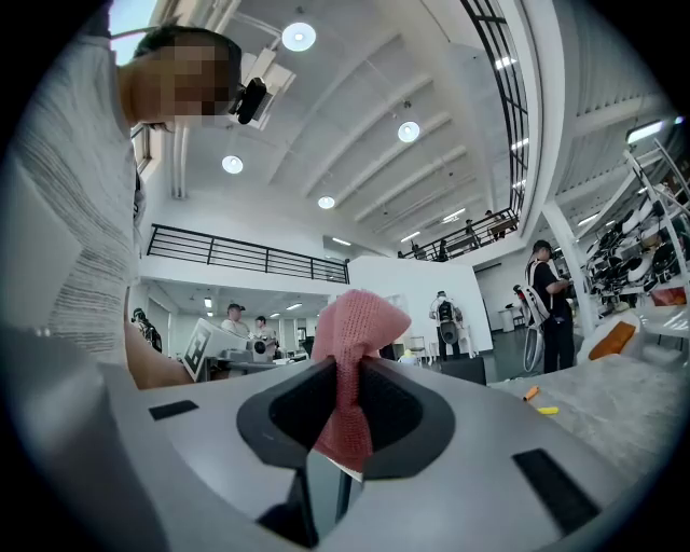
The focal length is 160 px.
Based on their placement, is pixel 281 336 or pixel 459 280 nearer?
pixel 459 280

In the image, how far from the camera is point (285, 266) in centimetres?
467.8

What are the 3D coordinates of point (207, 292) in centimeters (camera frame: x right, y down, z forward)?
(-399.4, 41.7, 373.9)

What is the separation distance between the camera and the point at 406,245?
837.6cm

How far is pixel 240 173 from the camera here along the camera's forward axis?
4122 mm

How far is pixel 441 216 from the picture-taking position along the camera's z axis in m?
6.994

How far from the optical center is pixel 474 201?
597.8 cm

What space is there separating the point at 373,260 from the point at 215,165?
6.007m

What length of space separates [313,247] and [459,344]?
521.0 cm

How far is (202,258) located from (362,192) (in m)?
5.810

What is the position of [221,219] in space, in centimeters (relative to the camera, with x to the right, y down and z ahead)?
(-356.0, -163.7, 372.3)

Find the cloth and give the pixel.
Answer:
(353, 325)

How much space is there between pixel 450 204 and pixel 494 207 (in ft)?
6.559

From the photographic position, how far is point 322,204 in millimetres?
4845

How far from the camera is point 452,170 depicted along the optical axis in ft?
16.225

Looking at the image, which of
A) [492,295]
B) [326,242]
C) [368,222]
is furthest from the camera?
[368,222]

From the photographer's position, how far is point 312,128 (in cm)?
355.7

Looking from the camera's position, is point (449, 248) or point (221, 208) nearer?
point (221, 208)
